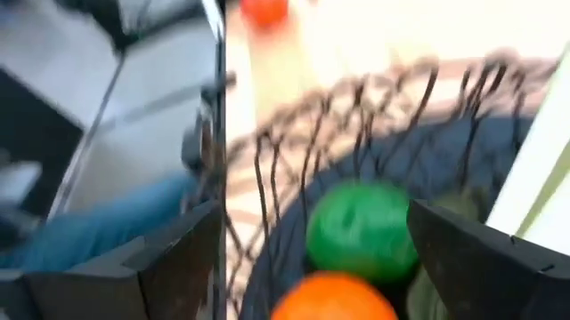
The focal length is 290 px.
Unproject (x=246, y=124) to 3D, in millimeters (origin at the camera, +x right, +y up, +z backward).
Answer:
(-51, 48, -371)

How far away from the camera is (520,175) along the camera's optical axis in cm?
14.3

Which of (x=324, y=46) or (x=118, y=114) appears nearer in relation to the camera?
(x=324, y=46)

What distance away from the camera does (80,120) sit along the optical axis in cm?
222.7

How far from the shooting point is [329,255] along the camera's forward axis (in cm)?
17.3

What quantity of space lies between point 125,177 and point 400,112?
1.748 metres

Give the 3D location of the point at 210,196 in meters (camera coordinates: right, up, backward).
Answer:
(-0.087, -0.040, -0.333)

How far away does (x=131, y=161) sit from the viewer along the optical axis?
1739 mm

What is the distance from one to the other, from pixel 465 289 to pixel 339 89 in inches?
11.74

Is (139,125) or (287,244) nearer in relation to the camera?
(287,244)

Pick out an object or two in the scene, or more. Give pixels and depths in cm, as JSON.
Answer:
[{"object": "green fruit", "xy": [362, 228], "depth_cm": 17.0}]

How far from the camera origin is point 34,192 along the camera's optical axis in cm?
161.6

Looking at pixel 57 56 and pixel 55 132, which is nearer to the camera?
pixel 55 132

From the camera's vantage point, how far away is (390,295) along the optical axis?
0.572 feet

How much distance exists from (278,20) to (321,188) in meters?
0.326

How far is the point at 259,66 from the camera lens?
16.98 inches

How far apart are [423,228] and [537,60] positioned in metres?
0.295

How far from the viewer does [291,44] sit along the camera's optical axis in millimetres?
432
